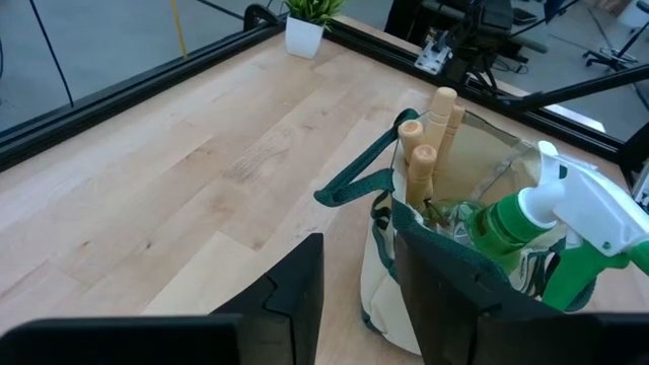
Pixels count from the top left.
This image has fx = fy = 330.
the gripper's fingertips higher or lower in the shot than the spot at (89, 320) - Higher.
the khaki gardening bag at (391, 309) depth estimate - 24.2 cm.
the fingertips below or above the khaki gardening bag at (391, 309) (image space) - Above.
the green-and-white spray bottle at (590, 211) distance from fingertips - 13.7 cm.
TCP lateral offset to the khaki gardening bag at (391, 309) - Right 3.7 cm.
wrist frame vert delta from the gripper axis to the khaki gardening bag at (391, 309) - Down 11.3 cm.
